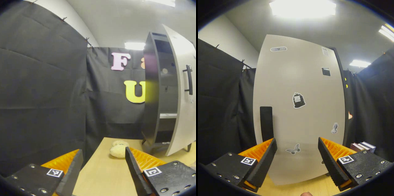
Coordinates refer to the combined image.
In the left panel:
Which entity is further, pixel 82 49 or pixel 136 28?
pixel 136 28

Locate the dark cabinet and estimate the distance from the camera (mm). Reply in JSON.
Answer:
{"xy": [152, 90], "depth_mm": 631}

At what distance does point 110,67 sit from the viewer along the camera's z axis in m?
1.365

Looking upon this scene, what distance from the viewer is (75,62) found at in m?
1.126

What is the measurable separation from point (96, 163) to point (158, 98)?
579mm

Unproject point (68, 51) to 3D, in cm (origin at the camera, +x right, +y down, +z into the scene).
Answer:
(-35.3, -60.7, 99.9)

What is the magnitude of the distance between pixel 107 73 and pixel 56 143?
45.29 inches

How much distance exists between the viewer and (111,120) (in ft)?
3.776

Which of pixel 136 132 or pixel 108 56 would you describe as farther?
pixel 108 56

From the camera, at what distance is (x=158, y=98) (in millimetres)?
502

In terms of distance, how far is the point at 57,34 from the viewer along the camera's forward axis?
31.58 inches

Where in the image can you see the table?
(104, 183)

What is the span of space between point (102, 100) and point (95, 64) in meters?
0.614

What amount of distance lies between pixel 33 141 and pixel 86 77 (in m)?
1.080

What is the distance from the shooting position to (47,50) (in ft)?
2.370

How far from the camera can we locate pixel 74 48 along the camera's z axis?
1115 mm

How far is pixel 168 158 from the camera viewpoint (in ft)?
1.419

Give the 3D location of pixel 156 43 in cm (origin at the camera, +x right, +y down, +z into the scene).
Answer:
(47.1, -50.9, 58.5)

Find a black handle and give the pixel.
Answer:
[189,79]

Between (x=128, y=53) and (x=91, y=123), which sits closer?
(x=91, y=123)
